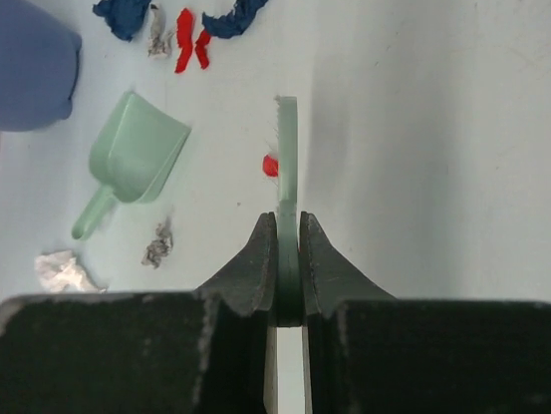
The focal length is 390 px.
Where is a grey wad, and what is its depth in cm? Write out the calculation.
Location: (157, 244)
Opposite edges: (151, 264), (170, 225)
Apparent size = √((170 - 151)² + (264 - 225)²) = 43 px
Actual size ≈ 5.7 cm
Depth = focal length × actual size / apparent size = 390 × 5.7 / 43 = 51.7 cm
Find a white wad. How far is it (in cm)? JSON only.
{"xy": [62, 271], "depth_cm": 56.4}
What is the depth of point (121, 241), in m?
0.537
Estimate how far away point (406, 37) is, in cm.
37.5
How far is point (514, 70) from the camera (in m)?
0.326
